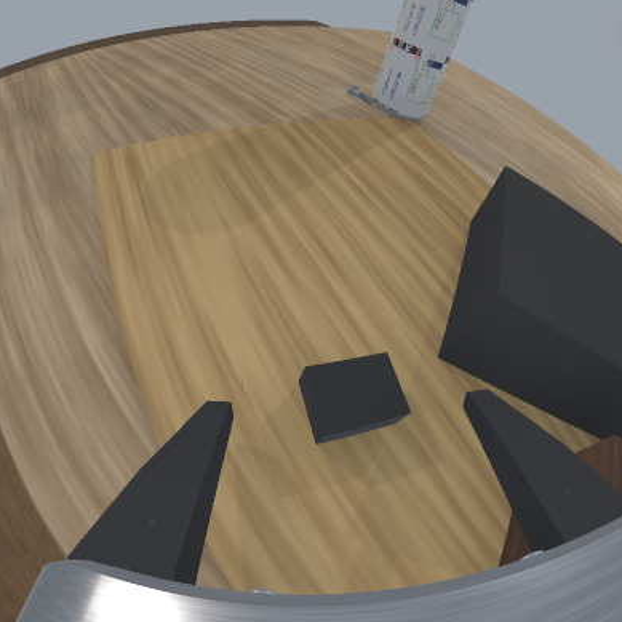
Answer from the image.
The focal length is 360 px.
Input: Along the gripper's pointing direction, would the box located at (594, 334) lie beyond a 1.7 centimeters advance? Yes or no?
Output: no
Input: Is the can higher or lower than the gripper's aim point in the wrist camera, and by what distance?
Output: up by 16.8 centimeters
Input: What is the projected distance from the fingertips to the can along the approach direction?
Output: 18.9 centimeters
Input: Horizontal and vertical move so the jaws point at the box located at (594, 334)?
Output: right by 9.1 centimeters / up by 1.4 centimeters
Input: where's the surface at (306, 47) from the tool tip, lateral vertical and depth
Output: left by 1.9 centimeters / up by 22.2 centimeters / forward by 37.6 centimeters
